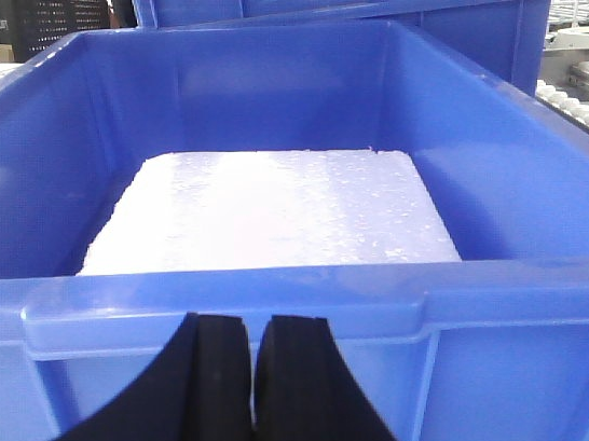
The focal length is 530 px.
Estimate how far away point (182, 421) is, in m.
0.082
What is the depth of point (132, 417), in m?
0.080
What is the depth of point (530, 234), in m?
0.287
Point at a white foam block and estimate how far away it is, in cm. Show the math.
Pixel: (268, 210)
Opposite edges: (111, 215), (432, 203)
Apparent size = √((432 − 111)² + (215 − 203)²) = 321 px
True size ≈ 24.0 cm
Distance = focal length × true size ÷ apparent size = 530 × 24.0 ÷ 321 = 39.6 cm
